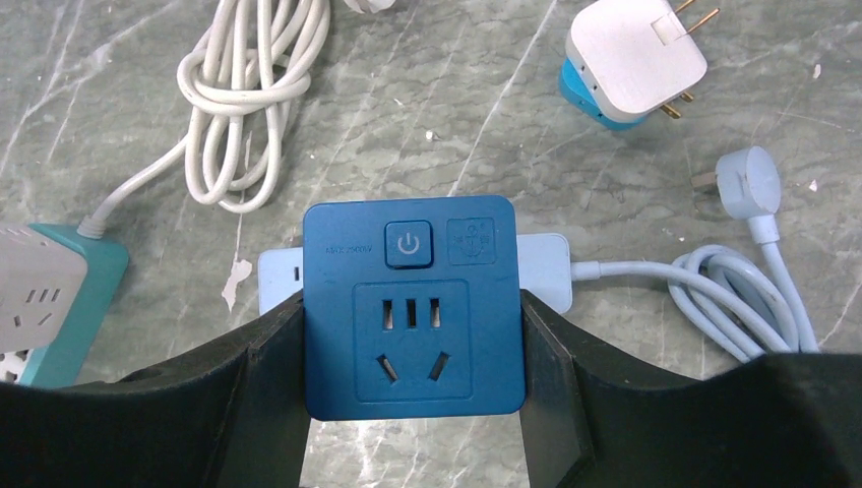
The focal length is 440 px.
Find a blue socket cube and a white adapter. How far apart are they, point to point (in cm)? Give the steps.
Blue socket cube: pixel (412, 305), depth ≈ 11.6 cm
White adapter: pixel (635, 61), depth ≈ 23.0 cm
Offset across the image ≈ 15.7 cm
Depth offset = 23.0 - 11.6 = 11.4 cm
Total distance = √(offset across the image² + depth offset²) = √(15.7² + 11.4²) = 19.4 cm
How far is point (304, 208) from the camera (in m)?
0.278
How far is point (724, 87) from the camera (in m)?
0.258
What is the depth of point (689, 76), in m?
0.228
